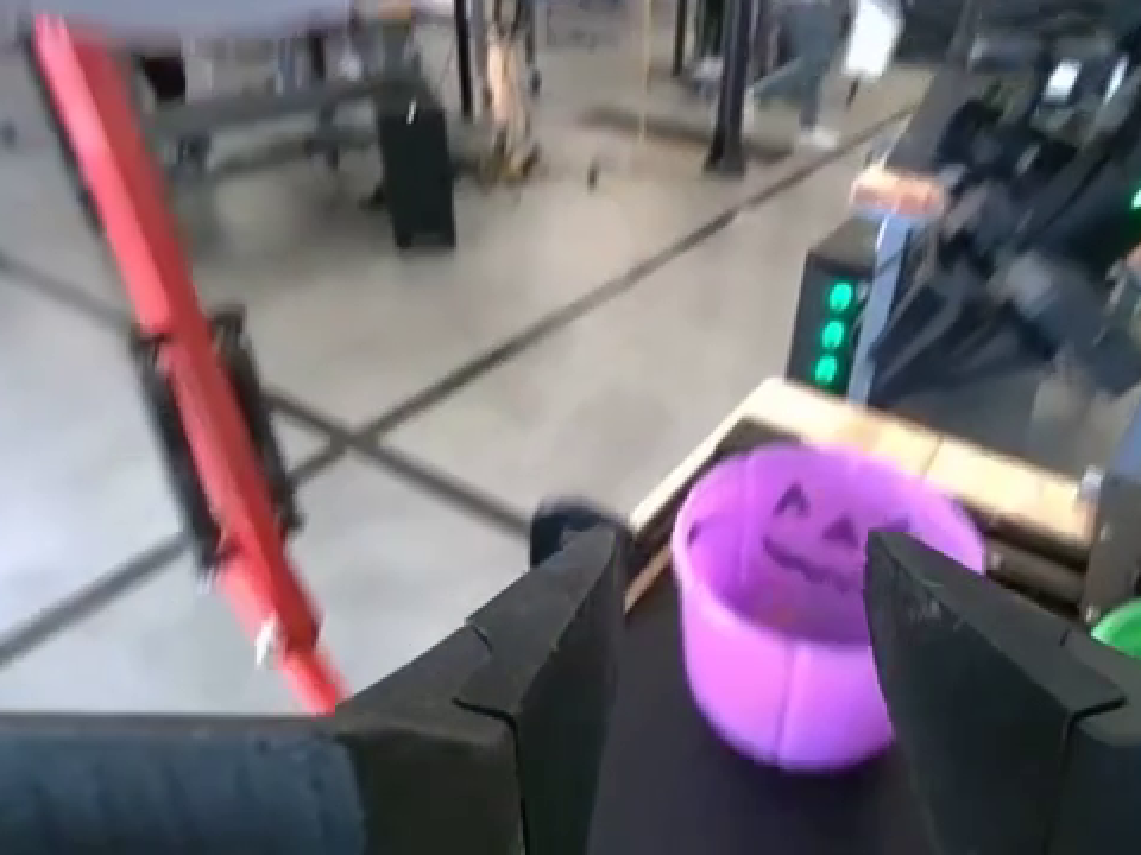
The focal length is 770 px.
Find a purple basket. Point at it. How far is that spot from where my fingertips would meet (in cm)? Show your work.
Where the fingertips would meet: at (753, 568), depth ≈ 11.0 cm
Purple basket: at (795, 604), depth ≈ 56.1 cm
Forward = object depth - fingertip depth = 56.1 - 11.0 = 45.1 cm
Right of the fingertips ≈ 7.2 cm
Down from the fingertips ≈ 10.5 cm
Total distance = √(forward² + right² + down²) = √(45.1² + 7.2² + 10.5²) = 46.9 cm
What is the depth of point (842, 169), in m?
4.607
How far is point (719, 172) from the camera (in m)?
4.464
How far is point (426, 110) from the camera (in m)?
2.953
